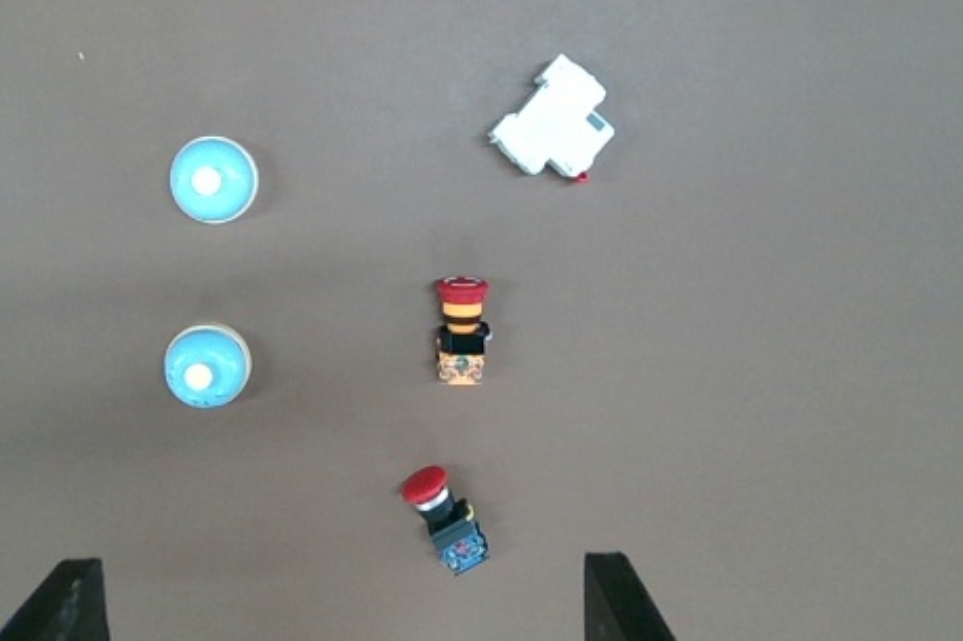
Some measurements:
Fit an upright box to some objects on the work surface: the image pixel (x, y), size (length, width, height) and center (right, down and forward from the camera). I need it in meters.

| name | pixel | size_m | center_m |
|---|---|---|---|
| blue round cup | [213, 179] | [0.060, 0.054, 0.046] | [-0.189, -0.101, 0.567] |
| blue round cup | [209, 364] | [0.059, 0.056, 0.045] | [-0.201, 0.032, 0.592] |
| small toy figure | [463, 337] | [0.078, 0.039, 0.029] | [-0.014, 0.007, 0.616] |
| small toy figure | [455, 534] | [0.080, 0.038, 0.030] | [-0.027, 0.152, 0.643] |

